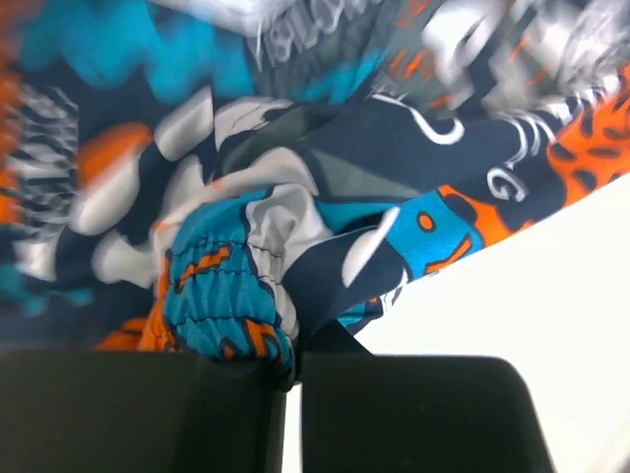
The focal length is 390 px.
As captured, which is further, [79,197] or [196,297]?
[79,197]

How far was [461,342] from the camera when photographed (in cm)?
27.3

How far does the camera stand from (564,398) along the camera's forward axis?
1.045 feet

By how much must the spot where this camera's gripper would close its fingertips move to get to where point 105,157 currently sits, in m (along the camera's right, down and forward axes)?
(-0.093, -0.056, 0.033)

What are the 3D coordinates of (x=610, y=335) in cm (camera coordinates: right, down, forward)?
(26.1, 8.4, 33.8)

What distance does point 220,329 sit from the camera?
0.287 ft

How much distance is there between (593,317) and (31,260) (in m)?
0.401

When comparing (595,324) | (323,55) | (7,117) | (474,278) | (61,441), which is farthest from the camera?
(595,324)

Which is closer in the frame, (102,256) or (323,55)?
(102,256)

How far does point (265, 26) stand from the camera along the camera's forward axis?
0.667 feet

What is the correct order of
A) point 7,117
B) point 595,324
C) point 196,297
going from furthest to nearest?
1. point 595,324
2. point 7,117
3. point 196,297

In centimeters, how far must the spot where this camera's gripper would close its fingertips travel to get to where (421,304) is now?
13.8

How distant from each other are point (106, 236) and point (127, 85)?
74mm

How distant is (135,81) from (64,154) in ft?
0.158

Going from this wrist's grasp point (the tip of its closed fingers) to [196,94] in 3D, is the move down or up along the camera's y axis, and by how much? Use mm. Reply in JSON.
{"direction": "up", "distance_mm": 90}

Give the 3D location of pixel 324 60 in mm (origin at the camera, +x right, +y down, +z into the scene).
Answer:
(5, -99, 213)

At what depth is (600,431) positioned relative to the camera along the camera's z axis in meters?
0.338

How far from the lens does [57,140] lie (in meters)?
0.177

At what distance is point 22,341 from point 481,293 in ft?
0.897

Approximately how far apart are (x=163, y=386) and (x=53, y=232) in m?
0.179

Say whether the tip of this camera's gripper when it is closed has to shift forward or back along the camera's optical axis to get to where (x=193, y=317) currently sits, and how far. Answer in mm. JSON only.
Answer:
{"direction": "back", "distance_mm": 59}

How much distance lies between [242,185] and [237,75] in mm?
99

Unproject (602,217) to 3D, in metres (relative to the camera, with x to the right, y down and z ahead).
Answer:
(0.245, -0.019, 0.326)

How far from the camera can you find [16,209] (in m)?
0.172

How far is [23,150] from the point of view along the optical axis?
173mm

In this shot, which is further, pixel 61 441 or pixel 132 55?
pixel 132 55

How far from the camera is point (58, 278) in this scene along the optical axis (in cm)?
17.5
